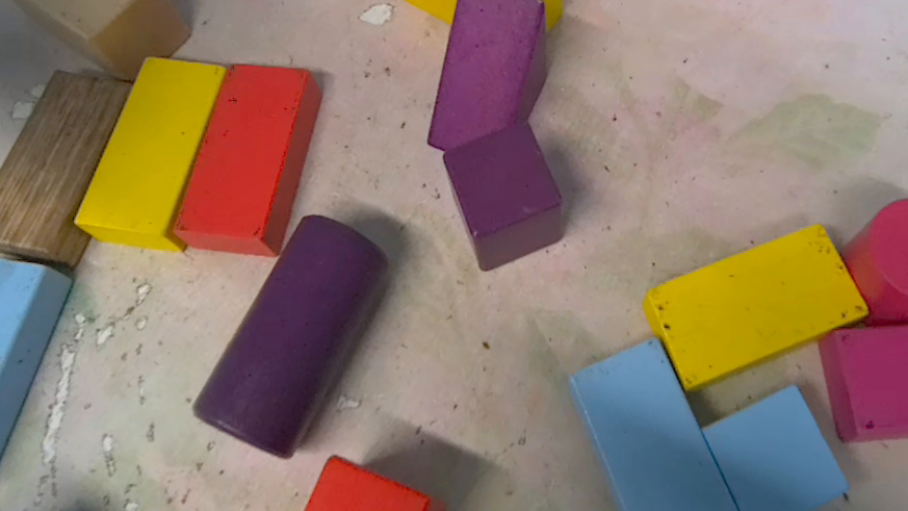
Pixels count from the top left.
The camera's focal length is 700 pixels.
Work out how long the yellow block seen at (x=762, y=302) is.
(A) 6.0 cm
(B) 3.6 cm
A

